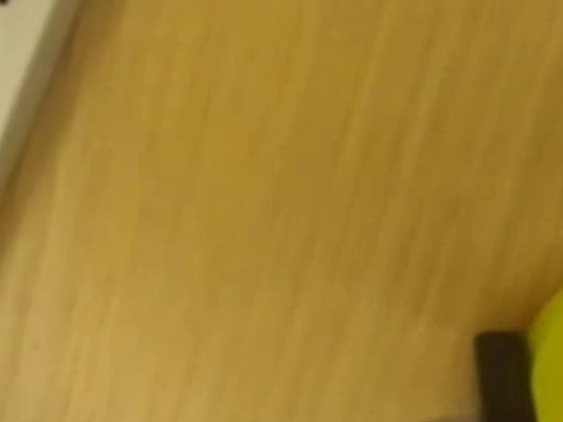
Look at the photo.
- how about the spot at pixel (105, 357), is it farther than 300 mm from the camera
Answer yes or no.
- no
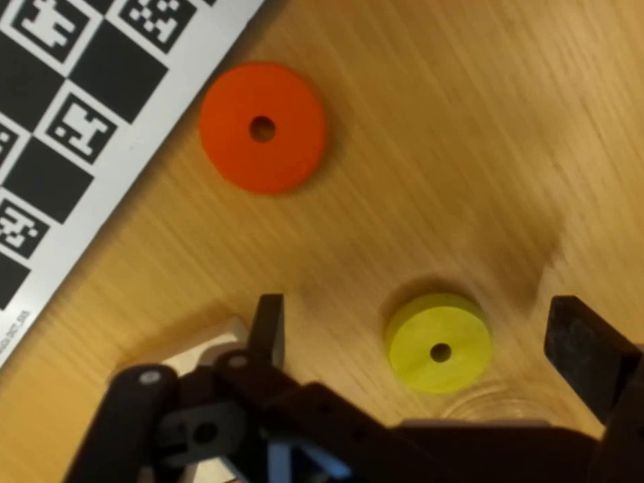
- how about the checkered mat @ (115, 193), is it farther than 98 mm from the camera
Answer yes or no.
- yes
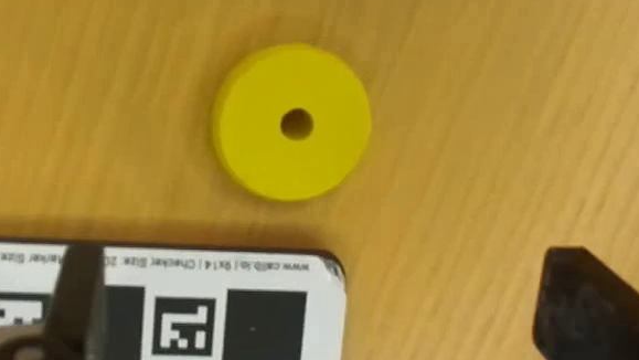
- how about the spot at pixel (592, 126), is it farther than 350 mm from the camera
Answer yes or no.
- no
